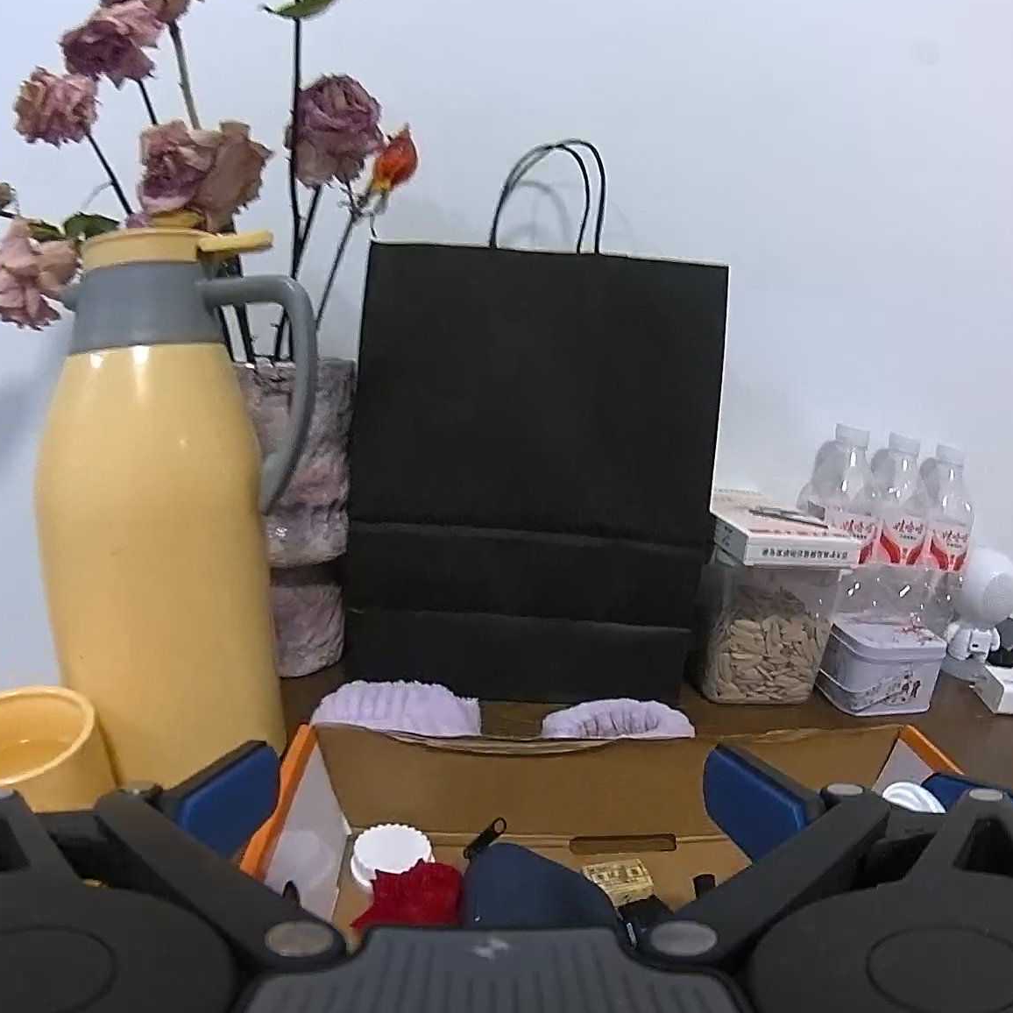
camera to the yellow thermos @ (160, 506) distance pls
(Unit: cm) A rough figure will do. 28 cm
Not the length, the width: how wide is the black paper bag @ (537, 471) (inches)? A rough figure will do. 10 in
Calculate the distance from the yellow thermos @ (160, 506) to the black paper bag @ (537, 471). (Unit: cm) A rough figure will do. 25 cm
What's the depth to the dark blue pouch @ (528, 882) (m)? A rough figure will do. 0.23 m
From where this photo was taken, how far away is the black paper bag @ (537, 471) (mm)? 439 mm
